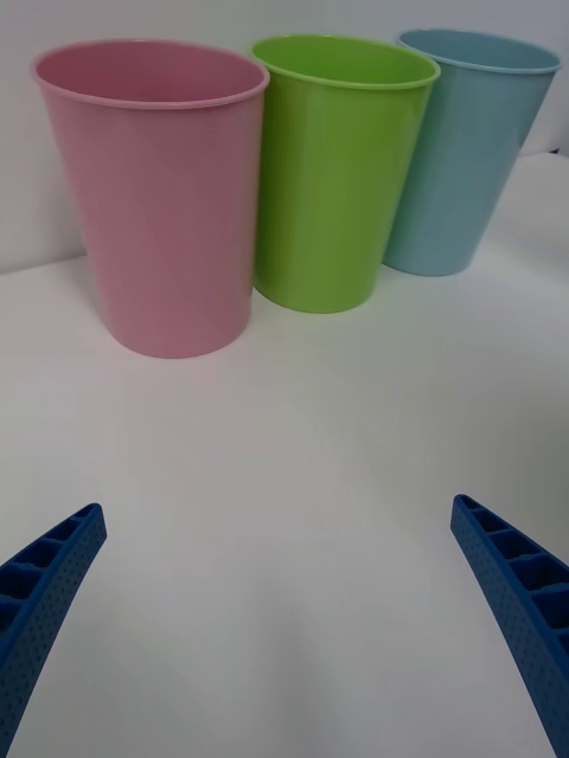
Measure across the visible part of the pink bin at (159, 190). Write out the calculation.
Actual size ≈ 25.7 cm
Edge pixels: (128, 348), (153, 41)
Size in pixels = √((153 - 128)² + (348 - 41)²) = 308 px
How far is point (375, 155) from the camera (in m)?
0.39
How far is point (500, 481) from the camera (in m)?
0.35
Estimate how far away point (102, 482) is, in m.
0.32
